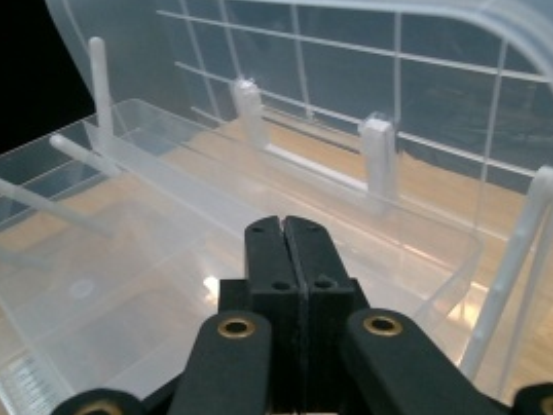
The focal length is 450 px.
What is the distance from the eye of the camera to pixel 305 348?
0.265 ft

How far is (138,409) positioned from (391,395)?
32 millimetres

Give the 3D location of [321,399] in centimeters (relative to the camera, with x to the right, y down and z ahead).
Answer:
(0.8, 3.5, 8.2)

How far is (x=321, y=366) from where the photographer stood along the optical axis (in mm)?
81

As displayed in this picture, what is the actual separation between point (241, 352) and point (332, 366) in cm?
2.4

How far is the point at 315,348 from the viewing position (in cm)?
8.0

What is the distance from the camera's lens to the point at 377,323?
0.074m

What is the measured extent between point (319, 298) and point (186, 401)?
0.032m

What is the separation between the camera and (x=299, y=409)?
0.083 m

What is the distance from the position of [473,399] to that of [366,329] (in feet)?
0.060

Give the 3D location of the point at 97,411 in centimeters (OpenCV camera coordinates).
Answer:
(-2.3, 2.6, 5.5)

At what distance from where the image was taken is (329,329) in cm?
8.0

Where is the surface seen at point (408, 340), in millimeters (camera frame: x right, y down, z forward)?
(20, 20, 68)

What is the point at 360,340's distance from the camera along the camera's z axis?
6.8 centimetres

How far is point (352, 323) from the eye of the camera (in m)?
0.072

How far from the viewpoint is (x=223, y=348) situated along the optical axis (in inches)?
2.55
